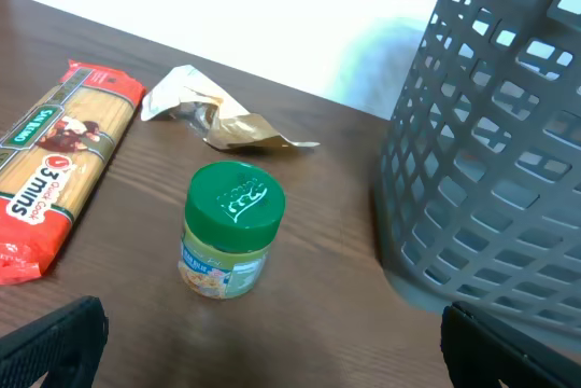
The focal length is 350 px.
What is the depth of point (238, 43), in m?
0.583
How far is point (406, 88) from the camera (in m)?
0.353
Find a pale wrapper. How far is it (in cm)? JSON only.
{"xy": [186, 95], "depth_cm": 40.7}
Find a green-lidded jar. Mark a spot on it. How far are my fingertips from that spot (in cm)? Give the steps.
Where the fingertips would meet: pixel (270, 318), depth ≈ 9.5 cm
Green-lidded jar: pixel (236, 197), depth ≈ 22.8 cm
Ahead = object depth - fingertip depth = 22.8 - 9.5 = 13.3 cm
Right of the fingertips ≈ -2.3 cm
Down from the fingertips ≈ -3.2 cm
Straight-line distance = sqrt(ahead^2 + right^2 + down^2) = sqrt(13.3^2 + (-2.3)^2 + (-3.2)^2) = 13.9 cm
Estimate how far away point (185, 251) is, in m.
0.241
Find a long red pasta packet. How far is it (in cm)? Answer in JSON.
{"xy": [2, 217], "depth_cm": 23.3}
